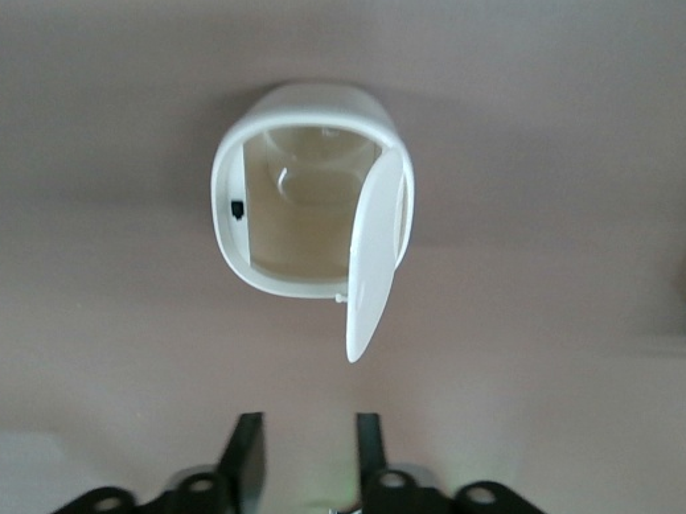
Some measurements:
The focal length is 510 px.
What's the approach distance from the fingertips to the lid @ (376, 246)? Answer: about 13.4 centimeters
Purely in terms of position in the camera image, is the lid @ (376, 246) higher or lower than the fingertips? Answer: higher
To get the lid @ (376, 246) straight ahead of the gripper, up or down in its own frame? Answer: up
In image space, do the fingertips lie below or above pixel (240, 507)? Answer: above
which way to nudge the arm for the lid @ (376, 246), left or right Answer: right
